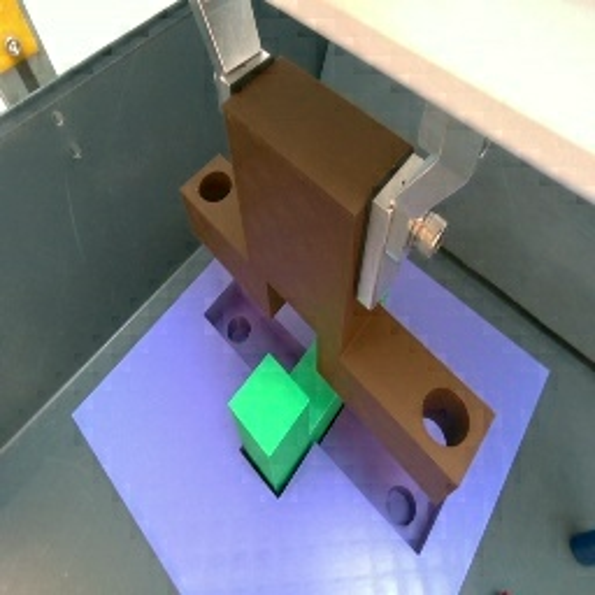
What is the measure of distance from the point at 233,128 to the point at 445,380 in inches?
4.70

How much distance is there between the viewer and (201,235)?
0.23 meters

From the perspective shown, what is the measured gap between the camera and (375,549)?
20.4 centimetres

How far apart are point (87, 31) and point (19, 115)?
0.331 feet

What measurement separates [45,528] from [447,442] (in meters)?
0.28

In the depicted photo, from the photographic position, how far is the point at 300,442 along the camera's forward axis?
0.695 feet

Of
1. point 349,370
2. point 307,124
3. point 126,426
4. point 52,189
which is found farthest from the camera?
point 52,189

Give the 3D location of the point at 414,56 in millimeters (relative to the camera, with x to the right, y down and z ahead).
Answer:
(24, -34, 69)

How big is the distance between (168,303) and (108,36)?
0.18 m

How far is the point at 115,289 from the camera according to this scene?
317 mm

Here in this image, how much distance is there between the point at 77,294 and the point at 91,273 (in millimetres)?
17

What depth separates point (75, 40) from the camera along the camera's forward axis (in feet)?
0.98

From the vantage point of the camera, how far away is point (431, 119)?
9.5 cm

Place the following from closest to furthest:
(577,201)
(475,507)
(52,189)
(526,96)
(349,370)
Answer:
(526,96)
(349,370)
(475,507)
(52,189)
(577,201)

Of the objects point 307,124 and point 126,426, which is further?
point 126,426

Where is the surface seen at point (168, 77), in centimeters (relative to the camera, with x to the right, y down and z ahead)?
(-9.9, -13.4, 29.2)

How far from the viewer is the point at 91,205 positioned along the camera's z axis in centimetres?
28.3

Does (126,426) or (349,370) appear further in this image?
(126,426)

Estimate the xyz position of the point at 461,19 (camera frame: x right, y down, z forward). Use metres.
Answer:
(0.031, -0.038, 0.066)

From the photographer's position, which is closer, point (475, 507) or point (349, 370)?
point (349, 370)

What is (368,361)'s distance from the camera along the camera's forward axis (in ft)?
0.54

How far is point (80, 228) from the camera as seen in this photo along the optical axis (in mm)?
282

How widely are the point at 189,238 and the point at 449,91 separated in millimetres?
321
